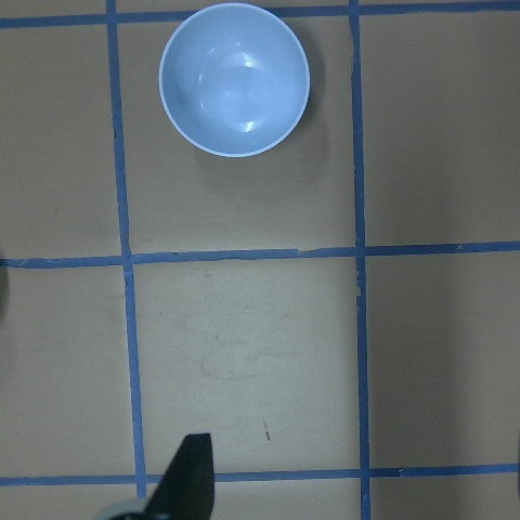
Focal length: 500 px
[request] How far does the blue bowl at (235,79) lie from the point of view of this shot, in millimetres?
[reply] 498
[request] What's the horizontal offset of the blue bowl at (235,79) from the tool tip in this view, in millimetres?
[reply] left: 103
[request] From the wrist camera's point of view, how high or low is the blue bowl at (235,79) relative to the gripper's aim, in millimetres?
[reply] up: 199
